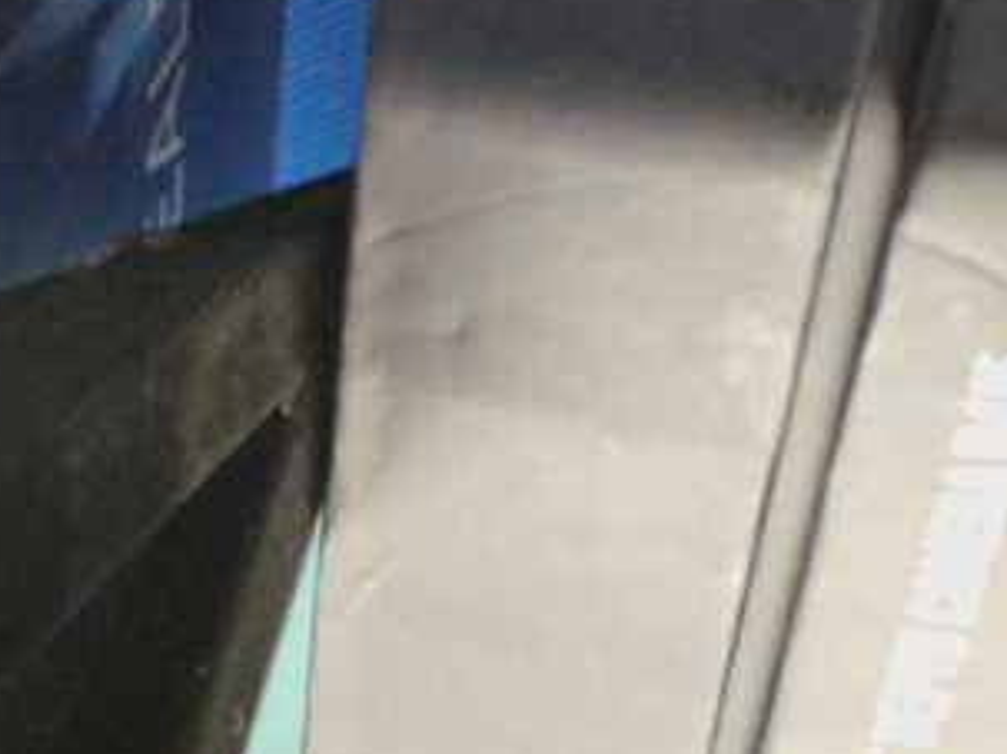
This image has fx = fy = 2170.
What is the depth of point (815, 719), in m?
0.156
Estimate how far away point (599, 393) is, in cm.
14.2
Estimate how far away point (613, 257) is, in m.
0.136
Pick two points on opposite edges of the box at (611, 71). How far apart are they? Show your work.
Actual span ≈ 3.2 cm
Endpoints: (374, 51), (900, 97)
Span in the image = √((900 - 374)² + (97 - 51)²) = 528 px
